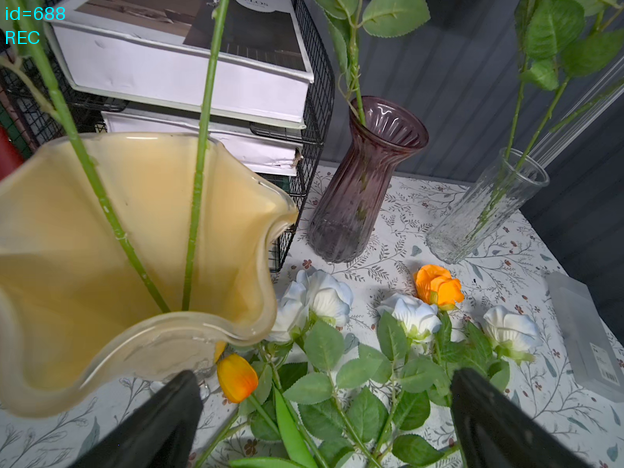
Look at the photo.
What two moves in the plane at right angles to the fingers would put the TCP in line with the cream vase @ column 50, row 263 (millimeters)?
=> The gripper is lined up with the cream vase @ column 50, row 263 once it moves 138 millimetres to the left and 15 millimetres up.
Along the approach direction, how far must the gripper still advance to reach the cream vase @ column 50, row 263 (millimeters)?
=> The approach depth from the fingertips to the cream vase @ column 50, row 263 is about 50 millimetres.
